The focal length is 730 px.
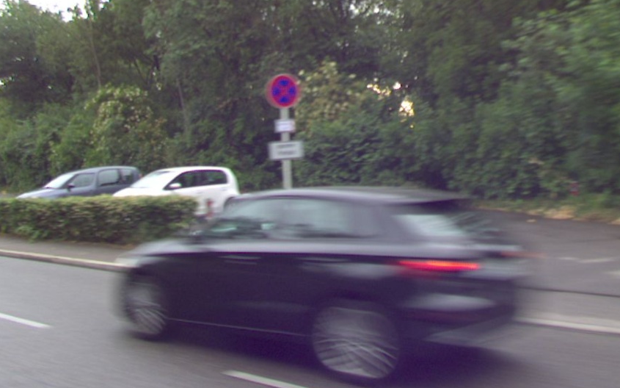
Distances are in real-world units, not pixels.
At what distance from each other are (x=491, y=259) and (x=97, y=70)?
169 feet

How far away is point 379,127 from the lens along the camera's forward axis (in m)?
29.1

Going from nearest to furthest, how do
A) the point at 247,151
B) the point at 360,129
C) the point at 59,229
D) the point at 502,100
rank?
the point at 59,229 → the point at 502,100 → the point at 360,129 → the point at 247,151

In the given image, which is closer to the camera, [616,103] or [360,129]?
[616,103]

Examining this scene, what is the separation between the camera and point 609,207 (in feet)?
57.8

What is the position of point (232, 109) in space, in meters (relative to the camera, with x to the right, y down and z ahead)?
(-3.85, -4.11, 36.51)

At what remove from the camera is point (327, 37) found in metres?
35.5

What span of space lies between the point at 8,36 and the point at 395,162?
4157cm

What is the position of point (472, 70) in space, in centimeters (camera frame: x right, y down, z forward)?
(525, -387, 2323)

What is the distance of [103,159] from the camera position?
41669mm

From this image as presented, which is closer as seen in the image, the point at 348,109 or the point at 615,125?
the point at 615,125

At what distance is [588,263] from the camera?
4.50m

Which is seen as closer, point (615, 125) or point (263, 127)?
point (615, 125)

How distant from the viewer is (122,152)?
39880mm

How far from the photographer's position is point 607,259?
4.60 metres

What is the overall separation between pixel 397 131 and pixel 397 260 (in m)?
21.2

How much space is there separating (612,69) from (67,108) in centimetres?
4463

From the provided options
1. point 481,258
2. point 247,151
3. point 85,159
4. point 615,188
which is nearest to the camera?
point 481,258

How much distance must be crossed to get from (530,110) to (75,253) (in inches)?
491

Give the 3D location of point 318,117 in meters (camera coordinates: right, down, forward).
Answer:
(0.36, -3.07, 29.93)

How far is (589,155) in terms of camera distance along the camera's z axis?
18.1 metres

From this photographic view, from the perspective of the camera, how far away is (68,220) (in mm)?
16900

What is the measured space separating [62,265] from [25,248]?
10.6ft
